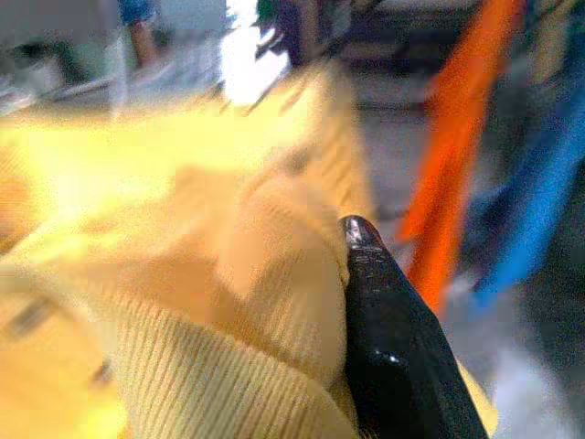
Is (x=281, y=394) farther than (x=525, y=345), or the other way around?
(x=525, y=345)

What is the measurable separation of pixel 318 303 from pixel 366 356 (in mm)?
11

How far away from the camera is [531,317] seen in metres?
0.94

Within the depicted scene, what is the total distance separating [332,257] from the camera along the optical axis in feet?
0.22

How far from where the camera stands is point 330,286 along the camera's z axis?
6.3cm

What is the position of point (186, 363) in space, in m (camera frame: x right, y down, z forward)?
(-0.016, 0.022, 0.054)

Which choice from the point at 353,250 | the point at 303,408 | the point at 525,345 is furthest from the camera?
the point at 525,345

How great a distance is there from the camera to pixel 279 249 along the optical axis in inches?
2.53

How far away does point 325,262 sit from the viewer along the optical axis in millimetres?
65

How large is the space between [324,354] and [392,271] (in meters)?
0.02

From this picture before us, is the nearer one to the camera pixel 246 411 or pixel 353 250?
pixel 246 411

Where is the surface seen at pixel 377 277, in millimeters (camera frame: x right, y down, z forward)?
(15, 11, 65)

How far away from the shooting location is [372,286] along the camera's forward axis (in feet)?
0.21

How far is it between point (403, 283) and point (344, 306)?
12 millimetres

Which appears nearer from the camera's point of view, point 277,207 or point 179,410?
point 179,410

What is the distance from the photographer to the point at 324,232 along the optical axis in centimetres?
7.1

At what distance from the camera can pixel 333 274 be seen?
0.213 ft

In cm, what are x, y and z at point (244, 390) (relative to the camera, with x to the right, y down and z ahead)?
(-0.7, 2.5, 5.3)

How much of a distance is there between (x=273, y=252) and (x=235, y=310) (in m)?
0.01

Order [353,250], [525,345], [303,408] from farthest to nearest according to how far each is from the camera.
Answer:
[525,345]
[353,250]
[303,408]

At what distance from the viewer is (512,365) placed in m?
0.86
